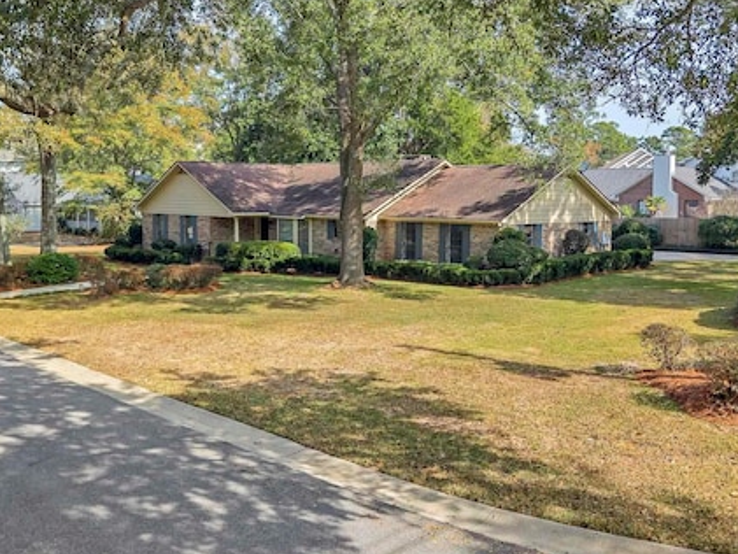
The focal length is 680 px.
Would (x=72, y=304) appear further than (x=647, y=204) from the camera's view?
No

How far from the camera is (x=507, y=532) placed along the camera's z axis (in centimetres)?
536

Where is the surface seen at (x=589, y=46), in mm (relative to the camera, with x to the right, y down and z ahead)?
(2829, -2953, 8512)

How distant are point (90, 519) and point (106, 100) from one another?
12962 mm

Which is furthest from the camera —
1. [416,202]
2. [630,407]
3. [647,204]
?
[647,204]

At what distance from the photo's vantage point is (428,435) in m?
7.71

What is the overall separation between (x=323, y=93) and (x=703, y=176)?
59.1ft

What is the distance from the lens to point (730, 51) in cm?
840

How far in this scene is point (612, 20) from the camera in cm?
824

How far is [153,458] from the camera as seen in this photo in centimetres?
709

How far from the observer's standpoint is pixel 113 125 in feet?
77.1

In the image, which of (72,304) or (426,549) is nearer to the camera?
(426,549)

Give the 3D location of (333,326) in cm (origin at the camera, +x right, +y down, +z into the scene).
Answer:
(-77, 110, 1531)

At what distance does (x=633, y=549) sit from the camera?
500cm

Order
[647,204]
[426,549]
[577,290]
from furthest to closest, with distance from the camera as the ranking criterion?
[647,204]
[577,290]
[426,549]

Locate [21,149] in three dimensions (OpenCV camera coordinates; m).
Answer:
(-12.96, -4.78, 25.74)

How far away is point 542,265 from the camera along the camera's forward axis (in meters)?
22.9

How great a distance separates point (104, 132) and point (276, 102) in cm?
759

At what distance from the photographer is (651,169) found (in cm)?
4797

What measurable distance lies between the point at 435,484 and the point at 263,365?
5711 mm

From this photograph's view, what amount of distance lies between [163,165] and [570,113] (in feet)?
81.7

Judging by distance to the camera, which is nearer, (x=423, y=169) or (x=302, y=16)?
(x=302, y=16)

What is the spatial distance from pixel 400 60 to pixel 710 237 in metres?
27.1
